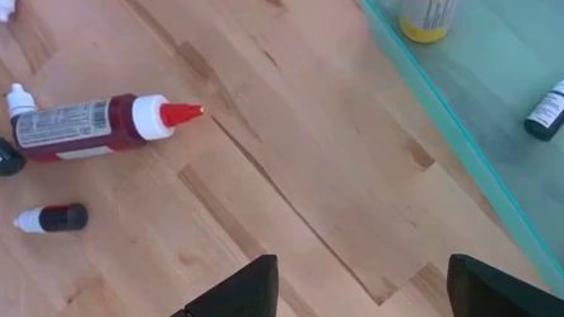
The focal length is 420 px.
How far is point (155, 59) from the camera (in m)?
0.287
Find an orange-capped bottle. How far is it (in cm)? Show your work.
Pixel: (430, 8)
Endpoints: (400, 11), (455, 11)
Span in the image = 455 − 400 = 55 px
Real span ≈ 3.0 cm
Distance = focal length × real span / span in the image = 420 × 3.0 / 55 = 22.9 cm
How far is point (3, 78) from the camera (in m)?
0.302
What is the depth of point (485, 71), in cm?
25.8
